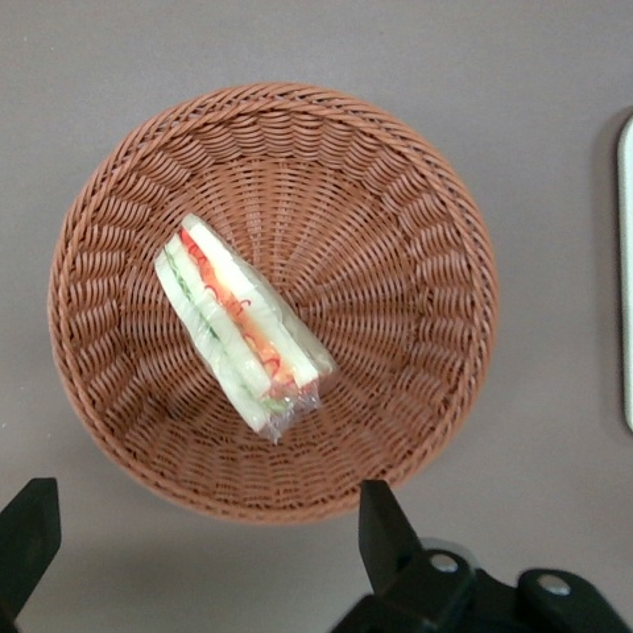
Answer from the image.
Quick check: is the gripper on the right side of the basket at 420,396?
no

Is the basket at 420,396 sitting left or right of the sandwich in the photo?
right

With this view, which vertical direction should the gripper go to avoid bumping into the sandwich?
down

